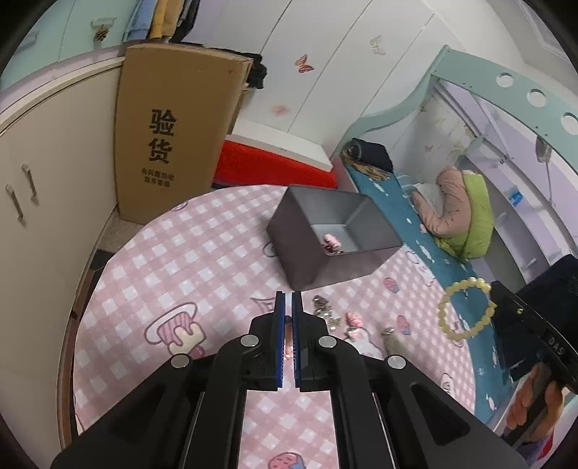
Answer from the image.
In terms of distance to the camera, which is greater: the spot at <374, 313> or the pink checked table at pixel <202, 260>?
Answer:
spot at <374, 313>
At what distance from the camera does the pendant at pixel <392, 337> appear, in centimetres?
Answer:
24.4
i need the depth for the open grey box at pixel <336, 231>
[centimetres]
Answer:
33.2
